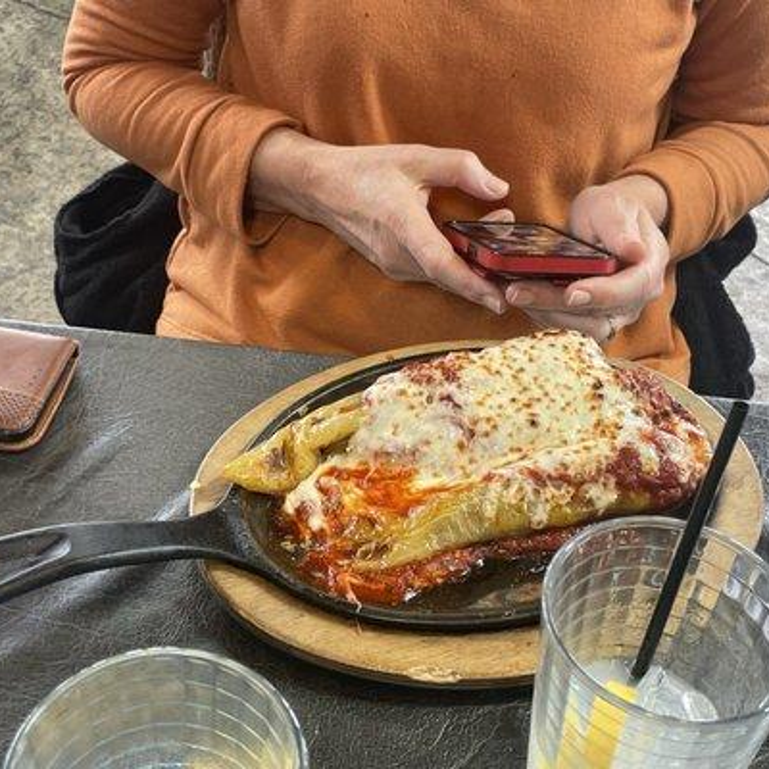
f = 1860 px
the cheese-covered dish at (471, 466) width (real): 11.6 centimetres.
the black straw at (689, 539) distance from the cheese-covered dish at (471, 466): 21.5 centimetres.
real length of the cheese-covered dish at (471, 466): 25.4 centimetres.
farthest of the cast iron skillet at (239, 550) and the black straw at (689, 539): The cast iron skillet.
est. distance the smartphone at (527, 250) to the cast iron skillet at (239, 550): 25.4 centimetres.
